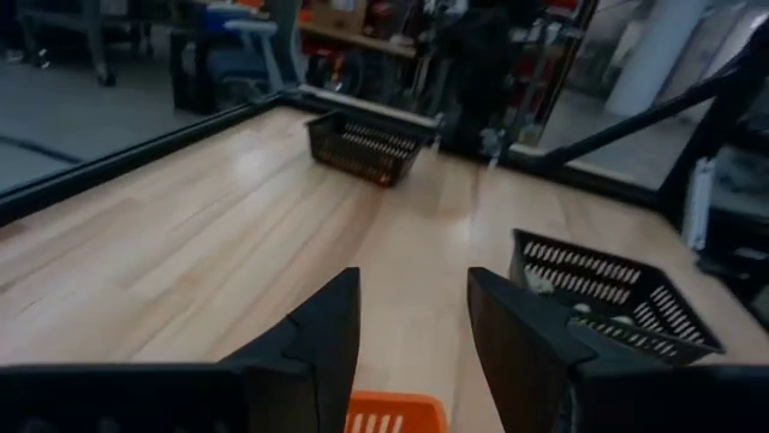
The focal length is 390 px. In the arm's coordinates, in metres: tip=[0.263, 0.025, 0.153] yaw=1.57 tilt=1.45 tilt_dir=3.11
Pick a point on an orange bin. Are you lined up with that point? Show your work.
Orange bin: at (382, 413)
Going straight down, the gripper lands: below the picture
Offset right in the picture: about 0.012 m
Offset up in the picture: about 0.043 m
Picture right, in the arm's axes = (cos(yaw), sin(yaw)) = (cos(1.57), sin(1.57)) = (0.001, 1.000)
Picture up, in the arm's axes = (-sin(yaw), cos(yaw)) = (-1.000, 0.001)
Move = offset right * picture right + offset up * picture up = 0.012 * (0.001, 1.000) + 0.043 * (-1.000, 0.001) = (-0.043, 0.012) m
New position = tip + move = (0.263, 0.025) + (-0.043, 0.012) = (0.220, 0.037) m
Length of the move = sqrt((-0.043)^2 + 0.012^2) = 0.045 m
Lined up (within 0.02 m)? 0.045 >= 0.02, so no
